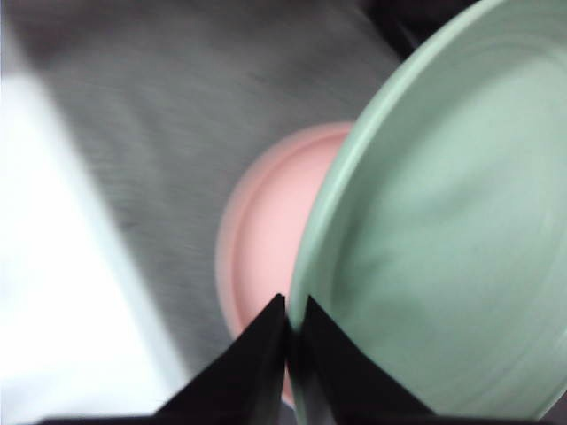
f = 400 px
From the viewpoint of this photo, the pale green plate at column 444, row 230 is 143 mm away.
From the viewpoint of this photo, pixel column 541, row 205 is 163 mm away.
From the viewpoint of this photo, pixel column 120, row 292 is 279 mm away.
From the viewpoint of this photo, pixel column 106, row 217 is 290 mm away.
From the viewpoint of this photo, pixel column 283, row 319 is 103 mm away.
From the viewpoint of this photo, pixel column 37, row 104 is 304 mm away.
